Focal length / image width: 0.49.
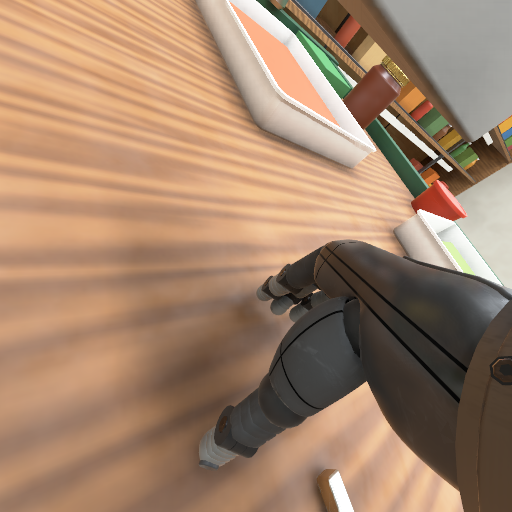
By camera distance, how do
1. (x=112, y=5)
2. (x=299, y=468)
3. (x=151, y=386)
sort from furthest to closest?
(x=112, y=5) > (x=299, y=468) > (x=151, y=386)

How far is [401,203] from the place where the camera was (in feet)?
2.06

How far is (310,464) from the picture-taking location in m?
0.15

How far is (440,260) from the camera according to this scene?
412mm

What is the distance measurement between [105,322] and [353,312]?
0.12 m

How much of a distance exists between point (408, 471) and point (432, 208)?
608mm

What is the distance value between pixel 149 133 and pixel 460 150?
3.91m

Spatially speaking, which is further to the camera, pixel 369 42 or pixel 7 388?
pixel 369 42

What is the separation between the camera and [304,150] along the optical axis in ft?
1.38

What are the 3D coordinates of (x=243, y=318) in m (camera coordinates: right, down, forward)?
(-0.009, 0.043, 0.179)

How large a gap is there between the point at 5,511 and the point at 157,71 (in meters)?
0.34

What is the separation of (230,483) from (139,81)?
0.32m

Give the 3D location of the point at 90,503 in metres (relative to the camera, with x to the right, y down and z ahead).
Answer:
(-0.061, 0.090, 0.096)

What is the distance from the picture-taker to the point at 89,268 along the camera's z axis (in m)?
0.14

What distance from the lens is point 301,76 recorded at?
54.7 cm

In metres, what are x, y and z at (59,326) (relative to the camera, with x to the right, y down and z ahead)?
(-0.088, 0.032, 0.117)

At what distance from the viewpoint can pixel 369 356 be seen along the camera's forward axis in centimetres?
6.3

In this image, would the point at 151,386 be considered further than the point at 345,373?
Yes

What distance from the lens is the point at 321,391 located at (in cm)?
7.5

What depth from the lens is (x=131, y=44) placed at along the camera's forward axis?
27.7 centimetres

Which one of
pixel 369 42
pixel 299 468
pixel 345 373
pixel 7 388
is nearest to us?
pixel 345 373

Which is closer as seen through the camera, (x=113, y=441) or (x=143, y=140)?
(x=113, y=441)

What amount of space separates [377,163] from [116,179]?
2.308 ft
